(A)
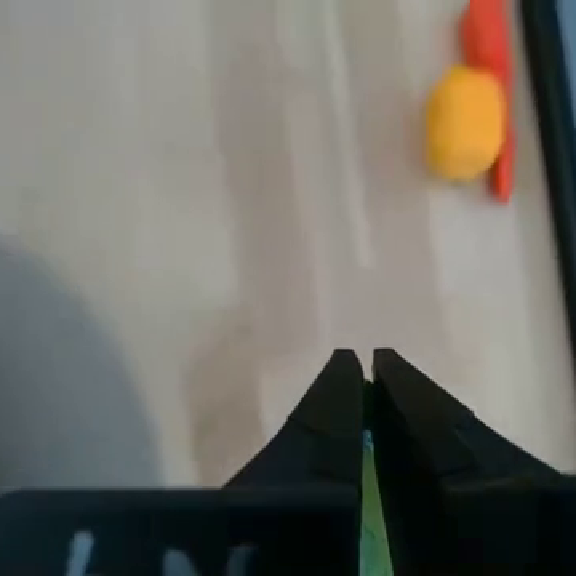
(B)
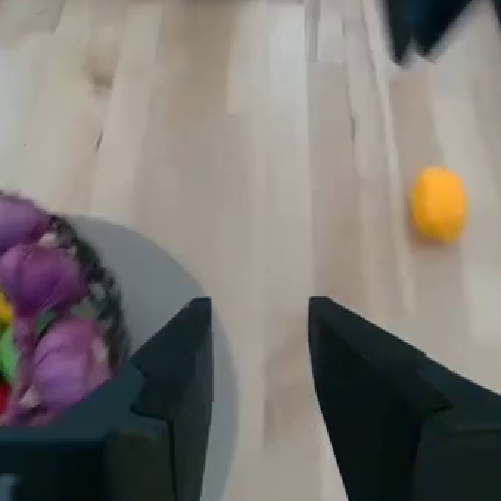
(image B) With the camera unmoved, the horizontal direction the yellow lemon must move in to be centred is left.
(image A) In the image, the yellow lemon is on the right.
